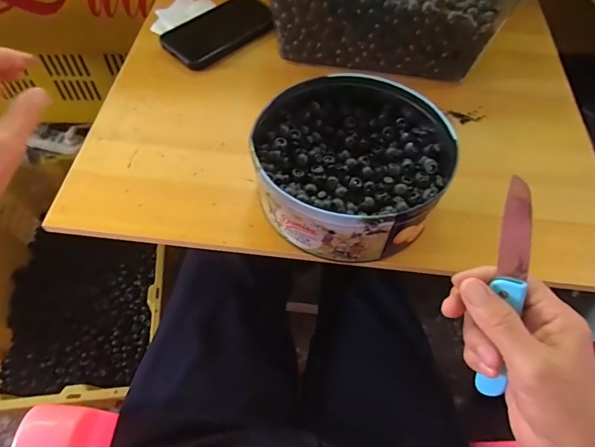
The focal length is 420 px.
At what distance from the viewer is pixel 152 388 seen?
1.451 ft

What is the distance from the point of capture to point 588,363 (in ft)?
0.83

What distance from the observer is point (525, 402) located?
25.2 cm

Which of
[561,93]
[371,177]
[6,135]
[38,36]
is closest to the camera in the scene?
[6,135]

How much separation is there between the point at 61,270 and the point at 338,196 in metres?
0.68

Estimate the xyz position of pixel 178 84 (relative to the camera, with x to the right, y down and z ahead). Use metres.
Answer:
(-0.154, -0.179, 0.535)

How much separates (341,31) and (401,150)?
0.18m

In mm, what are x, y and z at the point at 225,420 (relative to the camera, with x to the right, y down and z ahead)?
(-72, 198, 417)

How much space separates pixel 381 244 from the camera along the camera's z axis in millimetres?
387

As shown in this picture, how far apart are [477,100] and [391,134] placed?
6.57 inches

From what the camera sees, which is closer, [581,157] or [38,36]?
[581,157]

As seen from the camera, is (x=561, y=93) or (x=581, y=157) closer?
(x=581, y=157)

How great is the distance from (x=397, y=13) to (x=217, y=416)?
479 mm

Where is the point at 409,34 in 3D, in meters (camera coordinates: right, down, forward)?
(0.134, -0.225, 0.497)

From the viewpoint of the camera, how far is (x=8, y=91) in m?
1.03

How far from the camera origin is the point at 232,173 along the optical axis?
0.46 m

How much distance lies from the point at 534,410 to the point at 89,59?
3.685ft

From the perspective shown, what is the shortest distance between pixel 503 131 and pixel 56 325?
81.7 centimetres

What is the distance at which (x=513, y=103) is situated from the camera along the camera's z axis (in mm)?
528

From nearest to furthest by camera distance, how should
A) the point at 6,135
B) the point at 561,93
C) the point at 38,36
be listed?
the point at 6,135
the point at 561,93
the point at 38,36

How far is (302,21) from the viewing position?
503mm

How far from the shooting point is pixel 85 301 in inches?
31.15

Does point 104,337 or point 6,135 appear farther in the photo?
point 104,337
